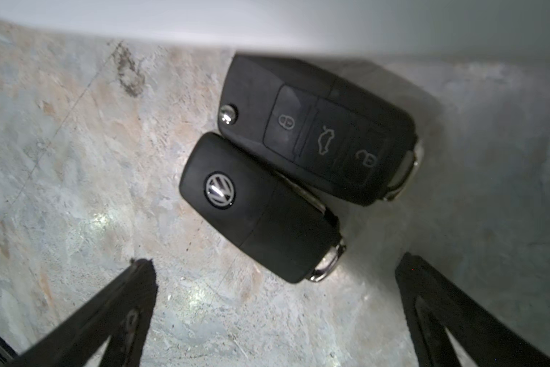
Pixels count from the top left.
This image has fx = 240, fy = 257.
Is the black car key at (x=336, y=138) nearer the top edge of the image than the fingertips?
Yes.
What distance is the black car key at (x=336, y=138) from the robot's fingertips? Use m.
About 0.065 m.
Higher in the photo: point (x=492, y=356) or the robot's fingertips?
The robot's fingertips.
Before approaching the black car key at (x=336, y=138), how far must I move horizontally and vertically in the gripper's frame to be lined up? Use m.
Right: 0.021 m, up: 0.061 m.
